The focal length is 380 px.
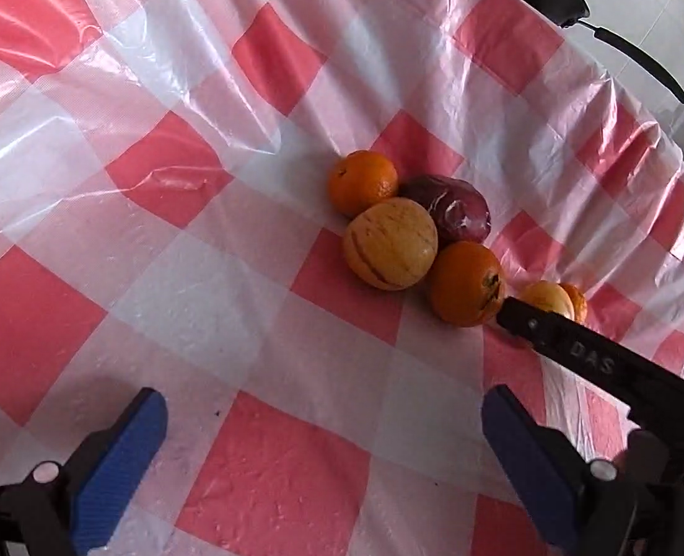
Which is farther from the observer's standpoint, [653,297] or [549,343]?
[653,297]

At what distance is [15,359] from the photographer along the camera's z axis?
0.298 feet

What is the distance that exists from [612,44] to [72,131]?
24.05 inches

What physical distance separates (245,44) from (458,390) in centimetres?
22.5

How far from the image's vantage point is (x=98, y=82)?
12.9 cm

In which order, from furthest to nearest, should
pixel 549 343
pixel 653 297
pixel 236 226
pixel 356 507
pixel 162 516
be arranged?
pixel 653 297, pixel 236 226, pixel 549 343, pixel 356 507, pixel 162 516

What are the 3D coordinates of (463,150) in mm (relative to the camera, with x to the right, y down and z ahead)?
(80, -84, 234)

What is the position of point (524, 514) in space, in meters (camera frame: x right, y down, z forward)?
(0.090, 0.113, 0.143)

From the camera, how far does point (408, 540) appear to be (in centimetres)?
11.5

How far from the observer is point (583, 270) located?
0.863 ft

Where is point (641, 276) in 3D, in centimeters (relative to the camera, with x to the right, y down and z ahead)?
(25.2, -0.3, 24.8)

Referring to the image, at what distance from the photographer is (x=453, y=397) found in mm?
173

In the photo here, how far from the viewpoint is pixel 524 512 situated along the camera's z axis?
0.473 feet

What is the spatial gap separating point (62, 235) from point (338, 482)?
0.147 m

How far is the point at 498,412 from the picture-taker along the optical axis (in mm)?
96

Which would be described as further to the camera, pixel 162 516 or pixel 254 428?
pixel 254 428

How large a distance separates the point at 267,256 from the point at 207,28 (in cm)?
13.1

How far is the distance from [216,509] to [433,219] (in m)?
0.167

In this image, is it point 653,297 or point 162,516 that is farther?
point 653,297

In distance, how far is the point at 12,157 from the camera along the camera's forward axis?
0.098 m

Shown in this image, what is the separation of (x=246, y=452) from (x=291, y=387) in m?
0.032

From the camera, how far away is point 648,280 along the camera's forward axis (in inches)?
9.68

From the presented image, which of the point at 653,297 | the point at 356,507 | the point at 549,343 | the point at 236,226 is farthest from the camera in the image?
the point at 653,297
